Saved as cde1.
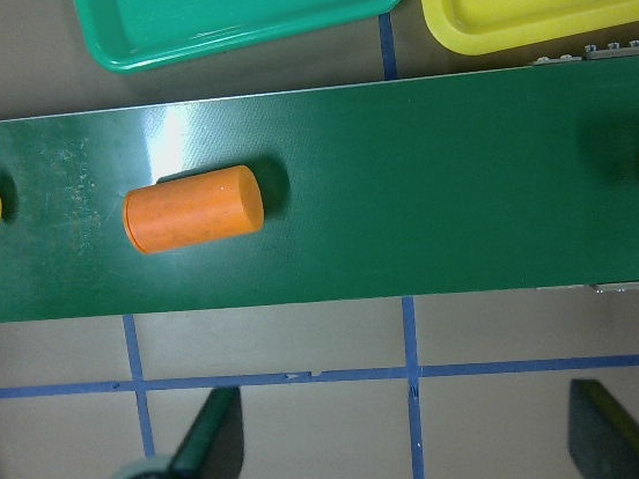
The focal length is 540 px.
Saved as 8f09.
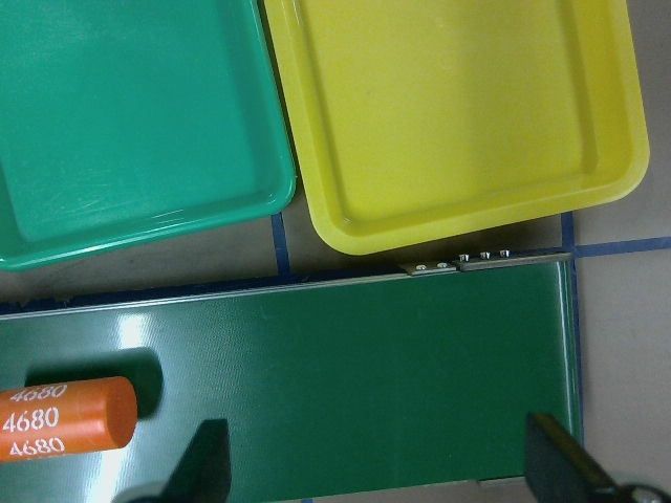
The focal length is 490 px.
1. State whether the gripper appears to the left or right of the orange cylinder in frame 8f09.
right
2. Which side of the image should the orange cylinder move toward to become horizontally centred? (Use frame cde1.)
right
